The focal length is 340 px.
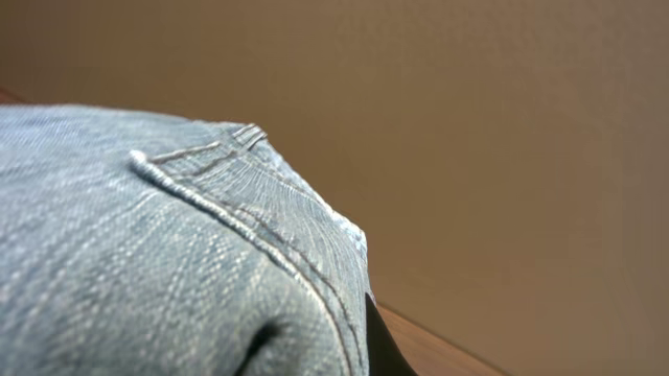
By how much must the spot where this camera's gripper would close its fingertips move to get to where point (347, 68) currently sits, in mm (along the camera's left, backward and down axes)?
(-12, -201, -139)

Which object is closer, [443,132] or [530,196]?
[443,132]

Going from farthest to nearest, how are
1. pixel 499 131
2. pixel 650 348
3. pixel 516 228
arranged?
pixel 650 348, pixel 516 228, pixel 499 131

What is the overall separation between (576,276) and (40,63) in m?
0.66

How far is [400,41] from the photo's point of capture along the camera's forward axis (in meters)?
0.28

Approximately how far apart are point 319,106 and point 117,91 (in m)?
0.20

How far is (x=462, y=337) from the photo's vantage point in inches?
23.06

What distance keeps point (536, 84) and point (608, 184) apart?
0.15m

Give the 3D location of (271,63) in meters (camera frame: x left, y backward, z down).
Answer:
(0.056, -0.298, -0.111)

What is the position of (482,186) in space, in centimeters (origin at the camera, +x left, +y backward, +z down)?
(-16.0, -36.7, -0.3)

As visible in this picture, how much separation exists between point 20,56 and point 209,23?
0.19m

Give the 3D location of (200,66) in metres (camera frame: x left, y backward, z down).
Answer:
(0.122, -0.306, -0.111)

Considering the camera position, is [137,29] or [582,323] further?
[582,323]

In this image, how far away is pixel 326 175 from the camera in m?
0.38

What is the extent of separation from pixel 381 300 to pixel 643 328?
1.335 ft

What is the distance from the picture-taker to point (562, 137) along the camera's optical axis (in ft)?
1.05

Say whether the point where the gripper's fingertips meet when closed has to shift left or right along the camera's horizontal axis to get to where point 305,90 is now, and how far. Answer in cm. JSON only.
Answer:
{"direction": "left", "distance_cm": 2.6}

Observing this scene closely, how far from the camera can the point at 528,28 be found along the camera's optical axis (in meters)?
0.26

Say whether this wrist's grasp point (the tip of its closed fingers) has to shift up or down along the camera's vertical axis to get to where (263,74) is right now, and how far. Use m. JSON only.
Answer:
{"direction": "up", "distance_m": 0.137}

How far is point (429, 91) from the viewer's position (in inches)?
11.95

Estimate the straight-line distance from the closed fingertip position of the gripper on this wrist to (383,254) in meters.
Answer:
0.37

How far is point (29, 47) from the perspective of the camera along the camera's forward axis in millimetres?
306

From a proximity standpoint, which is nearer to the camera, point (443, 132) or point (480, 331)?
point (443, 132)

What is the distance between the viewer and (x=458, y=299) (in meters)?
0.51

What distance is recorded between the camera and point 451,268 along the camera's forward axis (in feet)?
1.53

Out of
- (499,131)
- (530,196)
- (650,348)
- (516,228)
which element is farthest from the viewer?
(650,348)

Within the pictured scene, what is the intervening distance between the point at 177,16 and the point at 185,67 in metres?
0.04
